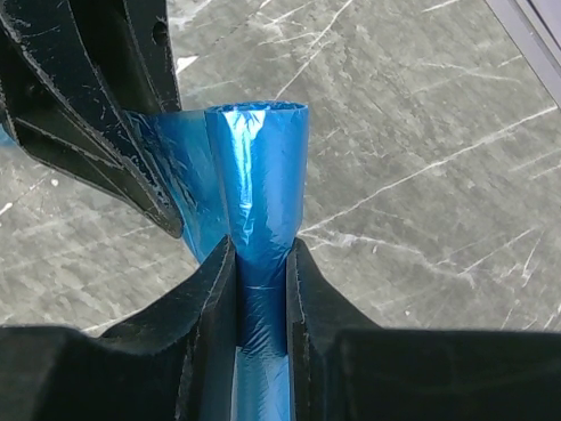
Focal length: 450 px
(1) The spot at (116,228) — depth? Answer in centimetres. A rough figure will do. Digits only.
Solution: 42
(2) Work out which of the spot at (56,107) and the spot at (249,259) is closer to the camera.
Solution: spot at (249,259)
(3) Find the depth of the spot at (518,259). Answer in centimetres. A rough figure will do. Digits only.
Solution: 49
